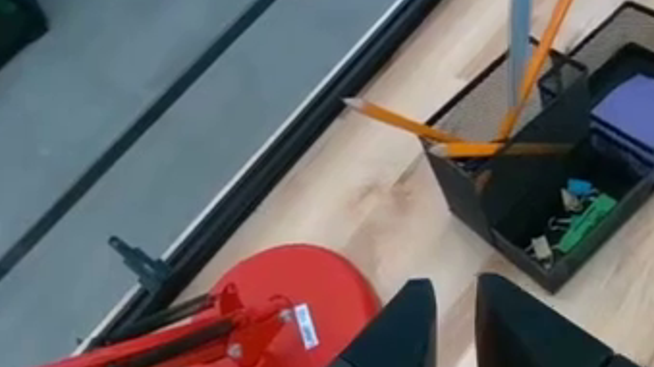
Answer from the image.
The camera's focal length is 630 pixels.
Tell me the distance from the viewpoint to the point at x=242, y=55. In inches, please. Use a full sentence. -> The point at x=242, y=55 appears at a camera distance of 83.0 inches.
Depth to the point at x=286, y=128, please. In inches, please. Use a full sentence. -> The z-distance from the camera to the point at x=286, y=128 is 22.2 inches.
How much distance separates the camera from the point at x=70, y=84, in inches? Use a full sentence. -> From the viewpoint of this photo, the point at x=70, y=84 is 93.8 inches away.
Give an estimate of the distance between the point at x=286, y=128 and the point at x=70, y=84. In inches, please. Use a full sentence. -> Measured in 3D, the distance from the point at x=286, y=128 to the point at x=70, y=84 is 80.6 inches.
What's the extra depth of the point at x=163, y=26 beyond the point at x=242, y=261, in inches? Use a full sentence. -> The point at x=163, y=26 is farther from the camera than the point at x=242, y=261 by 74.4 inches.
